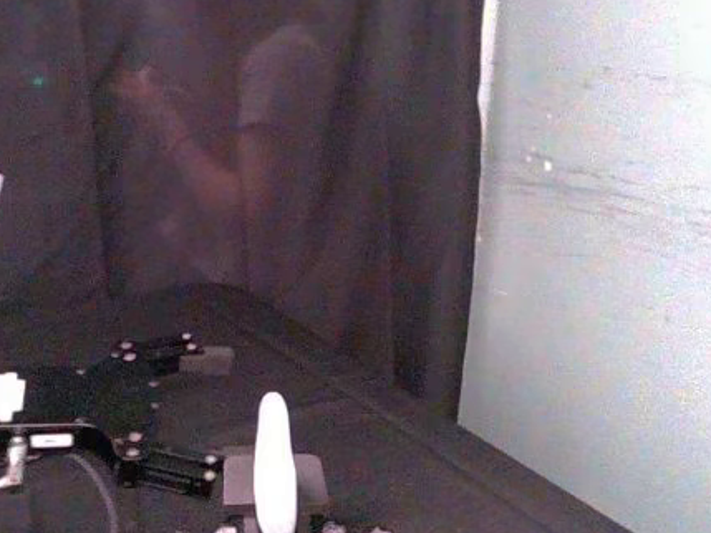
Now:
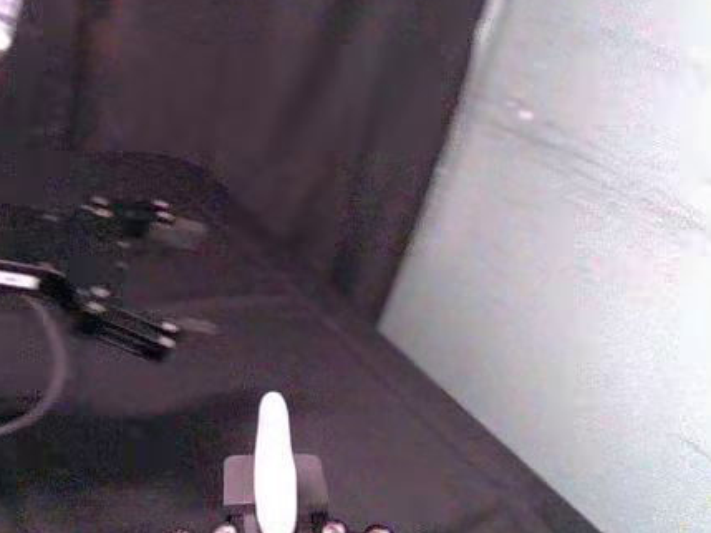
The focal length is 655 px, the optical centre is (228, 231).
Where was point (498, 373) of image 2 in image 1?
[599, 439]
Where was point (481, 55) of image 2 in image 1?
[487, 121]
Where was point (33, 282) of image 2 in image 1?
[70, 439]
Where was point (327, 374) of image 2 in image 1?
[399, 478]
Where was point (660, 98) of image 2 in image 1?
[677, 122]
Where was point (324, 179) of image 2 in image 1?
[365, 274]
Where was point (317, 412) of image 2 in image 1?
[394, 523]
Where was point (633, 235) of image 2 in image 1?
[696, 264]
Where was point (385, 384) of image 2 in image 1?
[463, 478]
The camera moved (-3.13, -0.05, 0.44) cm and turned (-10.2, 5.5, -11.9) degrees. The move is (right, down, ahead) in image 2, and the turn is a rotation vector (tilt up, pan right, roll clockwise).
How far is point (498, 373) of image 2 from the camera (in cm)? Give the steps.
In image 1: (599, 439)
Lens distortion: small
Without the rotation = (599, 439) rotated by (10.2, -5.5, 11.9) degrees = (472, 369)
Shift in x = 472 - 498 = -26 px
Pixels from centre = 472 - 228 = 244 px
Depth = (focal length · move right - pixels from centre · move ahead) / shift = (655 · (-3.13) - 244 · 0.44) / (-26) = (-2050.15 - 107.36) / (-26) = -2157.51 / (-26) = 83.0 cm
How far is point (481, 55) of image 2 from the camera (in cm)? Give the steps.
In image 1: (487, 121)
Lens distortion: small
Without the rotation = (487, 121) rotated by (10.2, -5.5, 11.9) degrees = (455, 54)
Shift in x = 455 - 481 = -26 px
Pixels from centre = 455 - 228 = 227 px
Depth = (focal length · move right - pixels from centre · move ahead) / shift = (655 · (-3.13) - 227 · 0.44) / (-26) = (-2050.15 - 99.88) / (-26) = -2150.03 / (-26) = 82.7 cm
